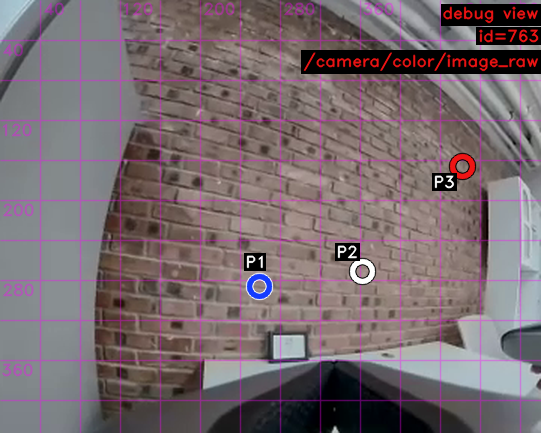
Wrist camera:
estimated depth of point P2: 91.3 cm
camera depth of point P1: 78.9 cm
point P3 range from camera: 130.7 cm
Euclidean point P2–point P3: 126.0 cm
